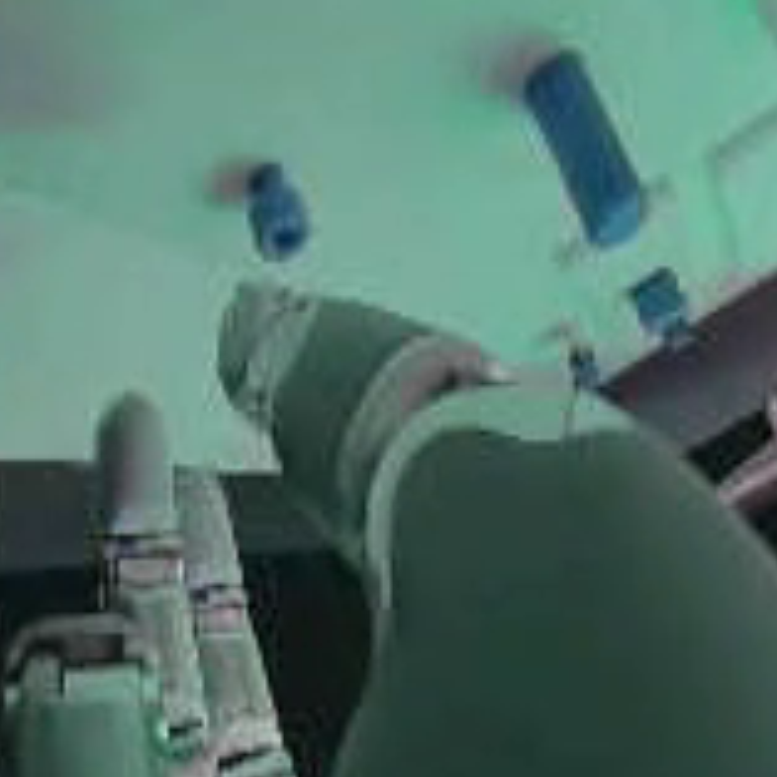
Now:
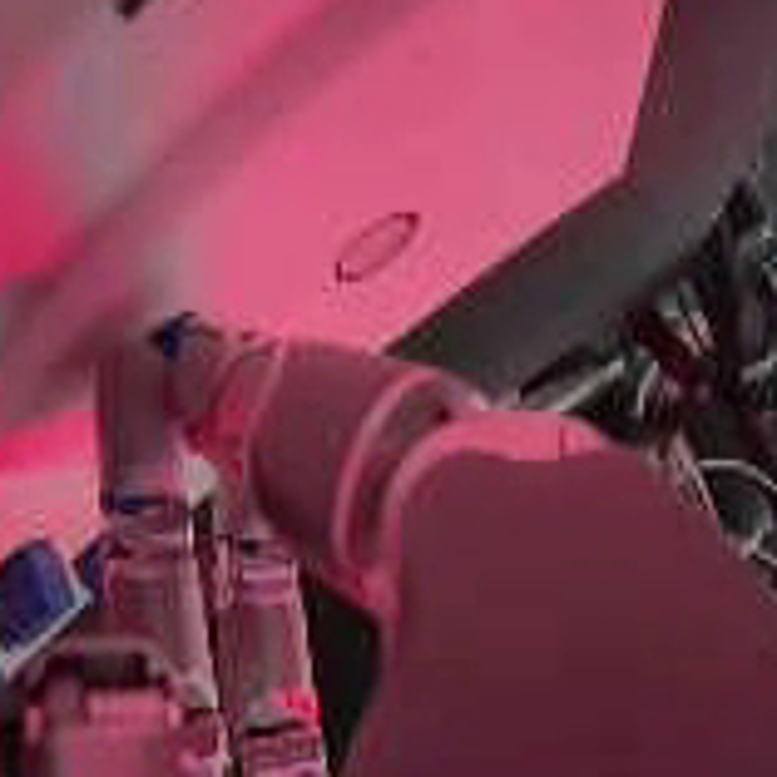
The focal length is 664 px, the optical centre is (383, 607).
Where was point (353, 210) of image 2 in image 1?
out of view
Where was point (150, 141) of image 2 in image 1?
out of view
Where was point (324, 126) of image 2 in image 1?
out of view
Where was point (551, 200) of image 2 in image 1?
out of view
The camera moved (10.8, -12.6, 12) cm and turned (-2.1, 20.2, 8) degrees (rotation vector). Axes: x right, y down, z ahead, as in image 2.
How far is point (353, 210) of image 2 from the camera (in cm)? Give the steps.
In image 1: out of view, so can't triangulate
Depth by eye ~ 12.9 cm
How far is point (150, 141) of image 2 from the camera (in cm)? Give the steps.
In image 1: out of view, so can't triangulate
Depth by eye ~ 8.0 cm
